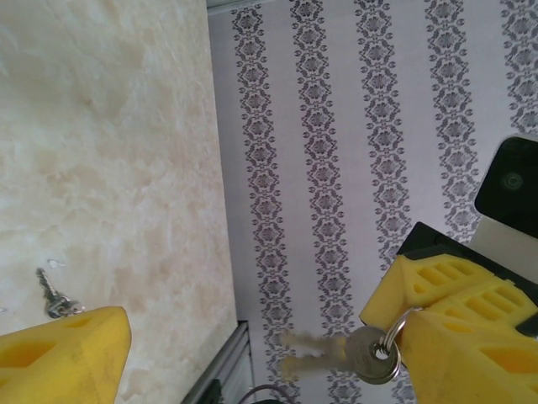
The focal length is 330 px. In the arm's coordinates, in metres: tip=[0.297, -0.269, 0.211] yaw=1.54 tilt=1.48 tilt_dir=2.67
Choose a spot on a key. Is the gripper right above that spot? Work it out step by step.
Key: pixel (374, 358)
Spot straight below the gripper: left of the picture
Gap right in the picture ~ 0.025 m
Gap up in the picture ~ -0.004 m
Picture right, in the arm's axes = (cos(yaw), sin(yaw)) = (cos(1.54), sin(1.54)) = (0.031, 1.000)
Picture up, in the arm's axes = (-sin(yaw), cos(yaw)) = (-1.000, 0.031)
Move = gap right * picture right + gap up * picture up = 0.025 * (0.031, 1.000) + (-0.004) * (-1.000, 0.031) = (0.005, 0.025) m
Target = tip + move = (0.297, -0.269) + (0.005, 0.025) = (0.302, -0.244) m
Distance to move = sqrt(0.005**2 + 0.025**2) = 0.025 m
Lined up (within 0.02 m)? 0.025 >= 0.02, so no
